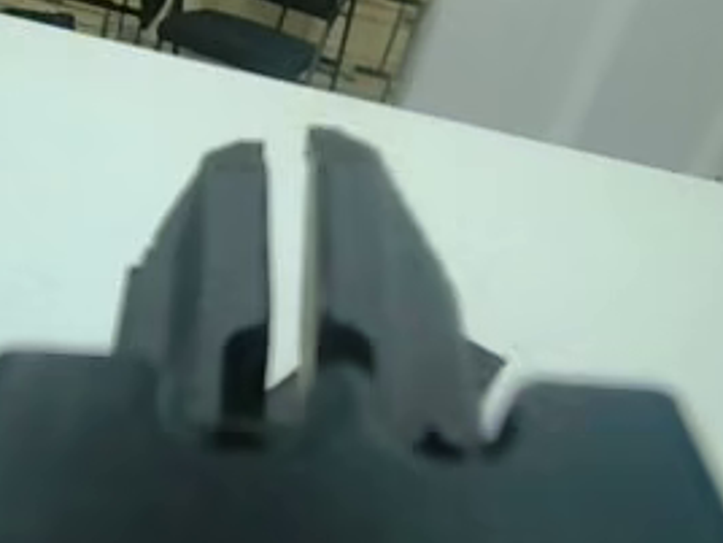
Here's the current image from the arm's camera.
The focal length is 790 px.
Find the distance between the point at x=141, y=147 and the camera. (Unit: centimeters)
46.3 cm

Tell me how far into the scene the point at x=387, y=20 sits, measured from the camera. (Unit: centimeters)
348.7 cm

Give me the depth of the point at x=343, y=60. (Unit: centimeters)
355.0 cm

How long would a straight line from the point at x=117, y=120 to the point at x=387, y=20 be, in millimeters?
3179 mm

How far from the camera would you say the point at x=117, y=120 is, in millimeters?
488 mm

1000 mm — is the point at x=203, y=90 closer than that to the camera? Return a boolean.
True

